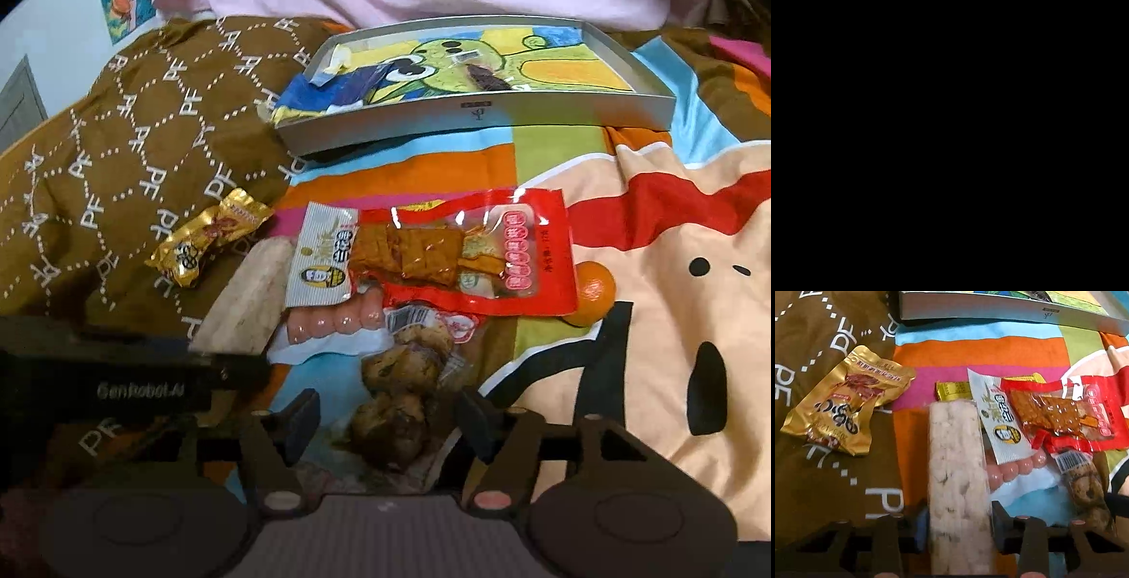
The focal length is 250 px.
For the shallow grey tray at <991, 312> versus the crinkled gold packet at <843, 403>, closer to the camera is the crinkled gold packet.
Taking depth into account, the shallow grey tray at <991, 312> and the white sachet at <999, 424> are 13.7cm apart.
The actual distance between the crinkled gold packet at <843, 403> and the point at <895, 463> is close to 5.5cm.
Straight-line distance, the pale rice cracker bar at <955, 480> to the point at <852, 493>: 6.5cm.
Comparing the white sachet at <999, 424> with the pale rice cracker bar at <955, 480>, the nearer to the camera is the pale rice cracker bar.
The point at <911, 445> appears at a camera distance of 18.8cm.
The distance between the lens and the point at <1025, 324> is 27.1cm.
